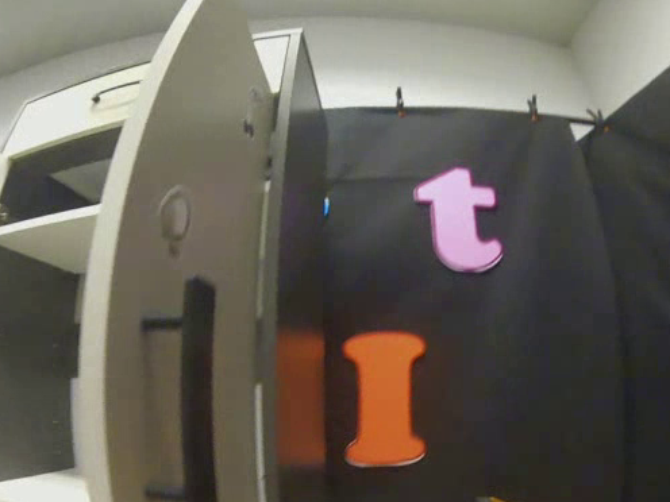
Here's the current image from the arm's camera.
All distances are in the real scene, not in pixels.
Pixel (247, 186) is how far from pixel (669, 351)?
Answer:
around 33.2in
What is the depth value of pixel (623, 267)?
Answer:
around 33.1in
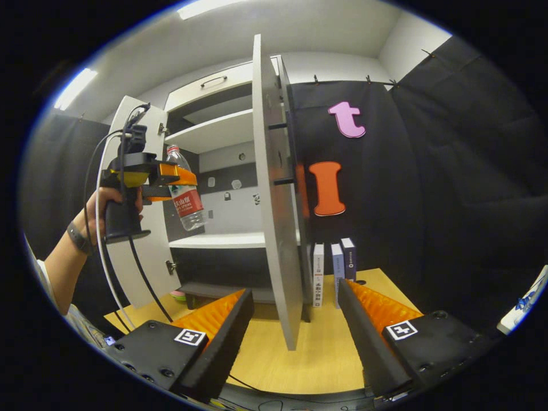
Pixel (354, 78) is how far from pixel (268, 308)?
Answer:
around 66.3in
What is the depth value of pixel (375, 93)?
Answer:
around 32.0in
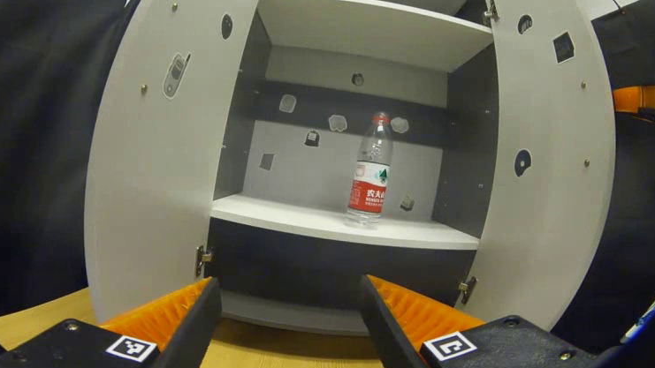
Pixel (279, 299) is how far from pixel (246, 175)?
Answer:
around 14.1in
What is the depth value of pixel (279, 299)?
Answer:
around 20.1in
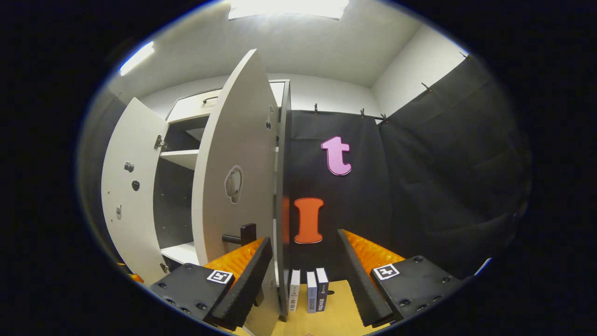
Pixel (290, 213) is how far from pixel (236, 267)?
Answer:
around 27.7in
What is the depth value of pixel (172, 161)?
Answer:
around 19.2in
